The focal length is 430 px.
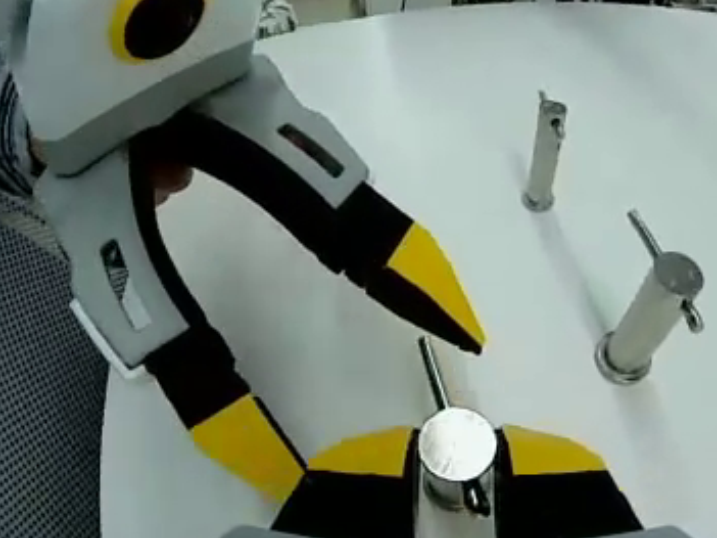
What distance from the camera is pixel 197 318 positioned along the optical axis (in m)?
0.110

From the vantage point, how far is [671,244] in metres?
0.188

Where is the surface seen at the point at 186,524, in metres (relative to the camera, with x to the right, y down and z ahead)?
(-0.077, 0.107, 0.150)

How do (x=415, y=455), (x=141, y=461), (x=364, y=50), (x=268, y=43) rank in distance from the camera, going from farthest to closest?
(x=268, y=43) → (x=364, y=50) → (x=141, y=461) → (x=415, y=455)

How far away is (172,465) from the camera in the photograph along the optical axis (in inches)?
6.61

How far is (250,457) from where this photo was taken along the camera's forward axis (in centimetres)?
10.5

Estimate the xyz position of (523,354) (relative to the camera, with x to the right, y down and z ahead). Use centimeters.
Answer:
(6.9, 3.7, 17.2)

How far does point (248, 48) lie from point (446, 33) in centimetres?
33.3

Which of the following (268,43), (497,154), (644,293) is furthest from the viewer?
(268,43)

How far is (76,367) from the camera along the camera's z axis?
0.223m

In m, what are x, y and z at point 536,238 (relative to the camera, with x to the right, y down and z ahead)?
(0.091, -0.015, 0.209)

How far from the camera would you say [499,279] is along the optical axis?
198 mm

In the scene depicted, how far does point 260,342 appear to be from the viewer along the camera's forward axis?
0.657ft

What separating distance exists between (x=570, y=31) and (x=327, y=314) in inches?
15.16

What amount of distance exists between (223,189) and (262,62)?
15.1 cm

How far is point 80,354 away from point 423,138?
0.266 meters

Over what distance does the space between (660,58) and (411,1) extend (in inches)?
64.67

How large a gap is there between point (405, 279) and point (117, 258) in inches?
3.39

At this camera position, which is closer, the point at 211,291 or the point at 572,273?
the point at 572,273

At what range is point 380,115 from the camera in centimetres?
30.0

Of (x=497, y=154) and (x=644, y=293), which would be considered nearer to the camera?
(x=644, y=293)

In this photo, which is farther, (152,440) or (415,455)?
(152,440)

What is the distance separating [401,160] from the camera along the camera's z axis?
0.263 m
